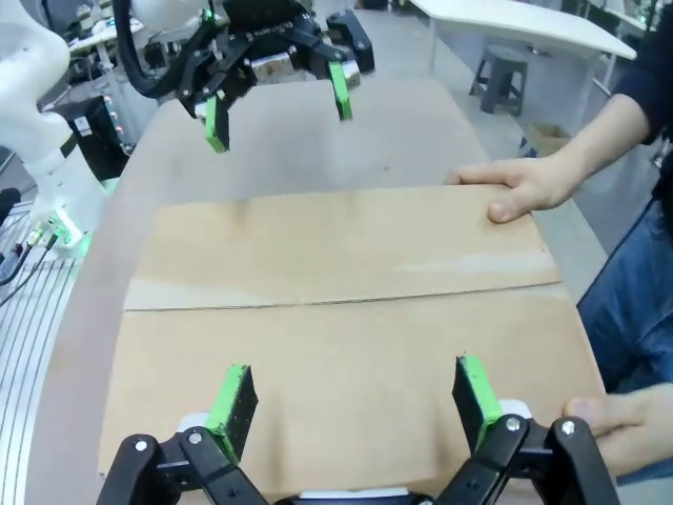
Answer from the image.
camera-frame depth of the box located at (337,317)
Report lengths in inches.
10.2 inches

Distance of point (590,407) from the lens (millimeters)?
175 millimeters

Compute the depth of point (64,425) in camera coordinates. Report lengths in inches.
11.6 inches

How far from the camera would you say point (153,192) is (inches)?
20.2 inches

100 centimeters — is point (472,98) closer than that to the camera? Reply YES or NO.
NO

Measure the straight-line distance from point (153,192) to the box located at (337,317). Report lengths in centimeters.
39.7 centimeters

